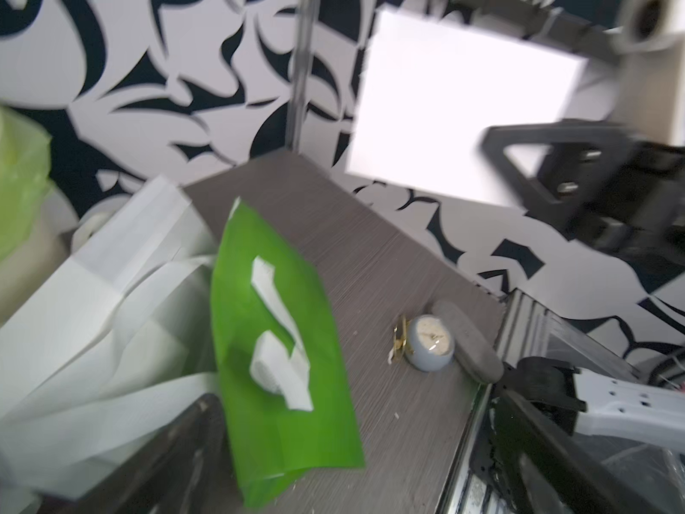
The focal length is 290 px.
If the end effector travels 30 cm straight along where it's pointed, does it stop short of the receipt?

No

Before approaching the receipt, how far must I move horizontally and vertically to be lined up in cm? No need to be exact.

right 6; up 8

